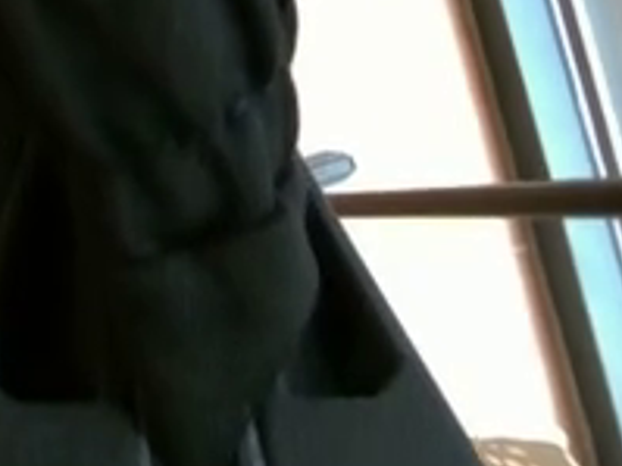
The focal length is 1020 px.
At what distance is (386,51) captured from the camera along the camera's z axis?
4.081 ft

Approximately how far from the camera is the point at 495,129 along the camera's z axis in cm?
131.7

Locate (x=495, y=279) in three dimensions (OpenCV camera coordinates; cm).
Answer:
(21.6, 5.1, 132.1)

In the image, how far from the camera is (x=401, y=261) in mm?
1270

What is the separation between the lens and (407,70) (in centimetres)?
125.8

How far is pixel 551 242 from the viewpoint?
53.09 inches

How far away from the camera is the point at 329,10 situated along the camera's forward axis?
1218 millimetres

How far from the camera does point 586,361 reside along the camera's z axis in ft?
4.49

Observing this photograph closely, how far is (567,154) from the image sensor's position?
4.408ft

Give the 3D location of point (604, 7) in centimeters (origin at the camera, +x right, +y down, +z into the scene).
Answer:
(36.5, -29.0, 136.7)

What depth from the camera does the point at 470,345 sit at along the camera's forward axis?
4.299 feet

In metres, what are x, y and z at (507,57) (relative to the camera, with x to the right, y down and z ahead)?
(0.235, -0.218, 1.301)
